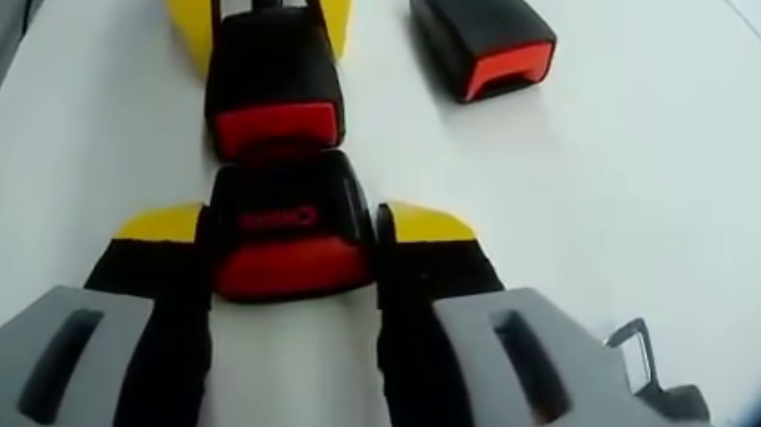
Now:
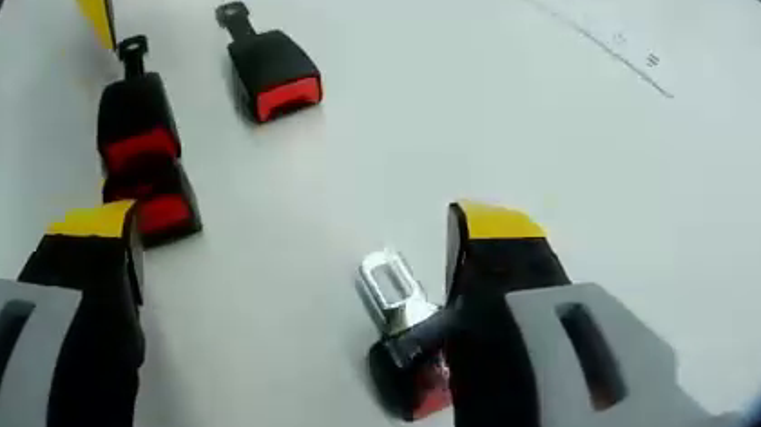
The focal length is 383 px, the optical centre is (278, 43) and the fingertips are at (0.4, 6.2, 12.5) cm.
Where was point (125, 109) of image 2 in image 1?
[252, 59]
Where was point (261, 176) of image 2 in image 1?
[466, 177]
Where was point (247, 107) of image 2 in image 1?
[443, 74]
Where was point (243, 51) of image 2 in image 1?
out of view
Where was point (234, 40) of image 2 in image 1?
out of view
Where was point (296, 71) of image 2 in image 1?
[526, 33]
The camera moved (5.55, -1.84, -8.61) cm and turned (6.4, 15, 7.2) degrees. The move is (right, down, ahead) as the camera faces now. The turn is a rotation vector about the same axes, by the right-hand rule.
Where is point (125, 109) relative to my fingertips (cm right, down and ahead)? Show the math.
Match in image 1: (252, 59)
Lens distortion: too large to triangulate
Estimated depth ~ 23.5 cm
Right of the camera ~ -10.0 cm
Down from the camera ~ 4.4 cm
From the fingertips = (right, down, depth) - fingertips = (-10.0, 4.4, 23.5) - (0.4, 6.2, 12.5) = (-10.4, -1.8, 11.0) cm
Between the fingers? no
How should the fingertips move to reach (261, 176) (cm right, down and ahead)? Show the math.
Match in image 1: (466, 177)
Lens distortion: too large to triangulate
Estimated depth ~ 22.2 cm
Right of the camera ~ -1.0 cm
Down from the camera ~ 8.1 cm
From the fingertips = (right, down, depth) - fingertips = (-1.0, 8.1, 22.2) - (0.4, 6.2, 12.5) = (-1.4, 1.9, 9.7) cm
Between the fingers? no
